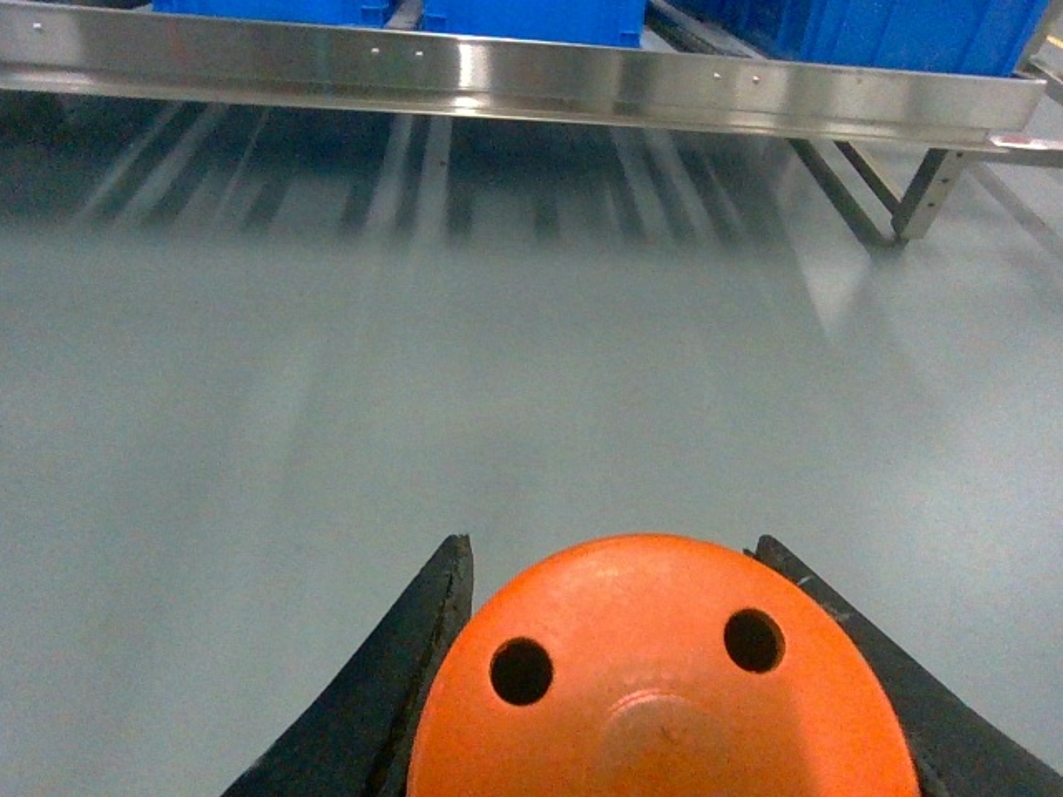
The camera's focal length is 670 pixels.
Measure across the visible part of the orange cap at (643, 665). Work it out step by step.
Physical span ≈ 4.5 cm
Edge pixels: (444, 665), (866, 665)
Span in the image = 866 − 444 = 422 px
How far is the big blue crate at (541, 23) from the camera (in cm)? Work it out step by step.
Physical span ≈ 30.8 cm
Edge pixels: (424, 23), (641, 23)
Span in the image = 641 − 424 = 217 px
Depth = focal length × physical span ÷ span in the image = 670 × 30.8 ÷ 217 = 95.1 cm
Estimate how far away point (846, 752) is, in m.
0.07
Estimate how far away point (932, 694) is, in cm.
7.2
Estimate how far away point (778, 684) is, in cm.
6.2
